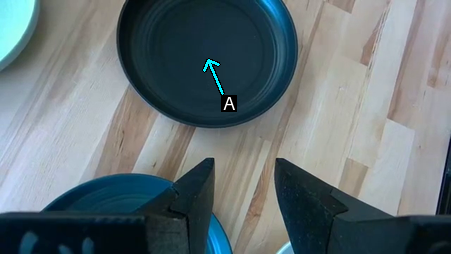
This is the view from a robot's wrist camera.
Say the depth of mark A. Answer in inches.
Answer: Its depth is about 10.4 inches.
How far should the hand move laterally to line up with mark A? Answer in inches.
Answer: Probably 1.3 inches to the left.
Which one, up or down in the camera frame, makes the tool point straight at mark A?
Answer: The answer is up.
